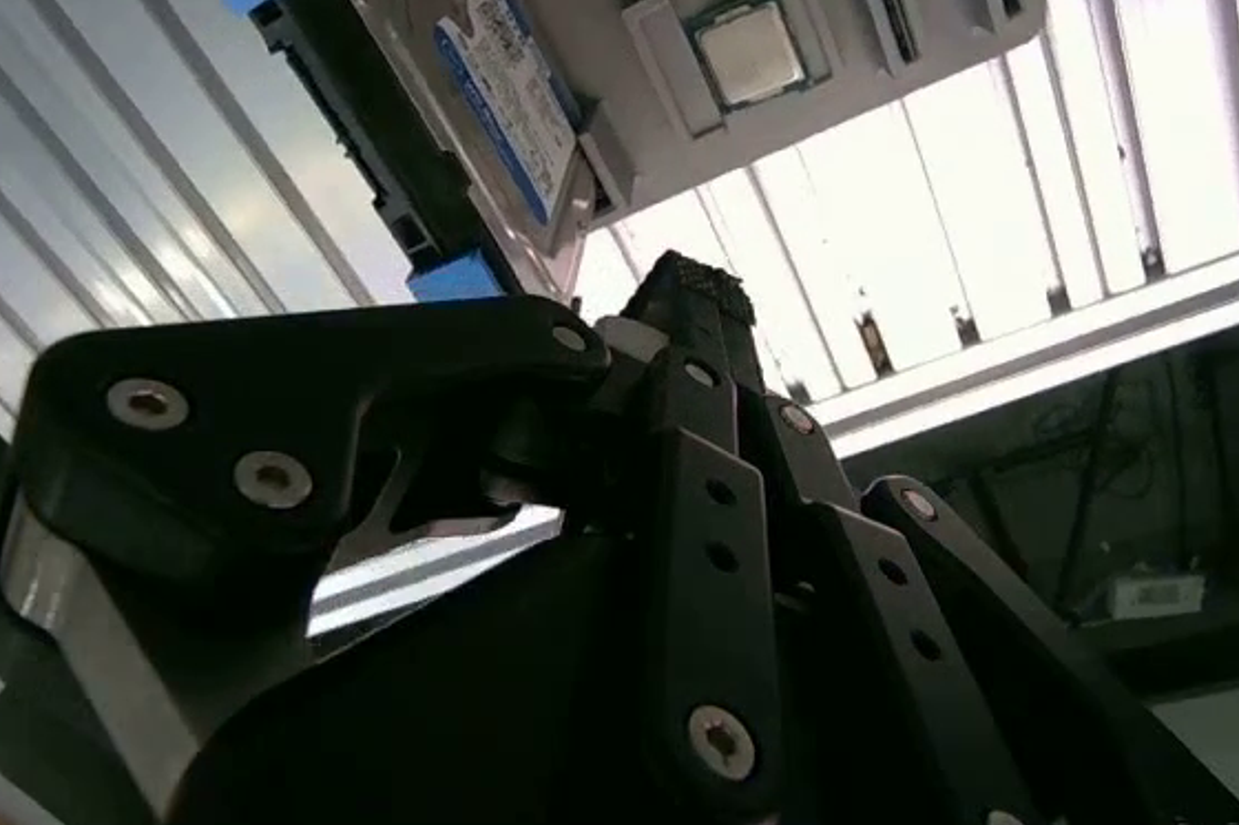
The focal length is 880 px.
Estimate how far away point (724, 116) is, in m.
0.335
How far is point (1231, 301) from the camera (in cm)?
37.7
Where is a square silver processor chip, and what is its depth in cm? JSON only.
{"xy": [751, 54], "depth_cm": 31.6}
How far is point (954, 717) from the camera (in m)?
0.078
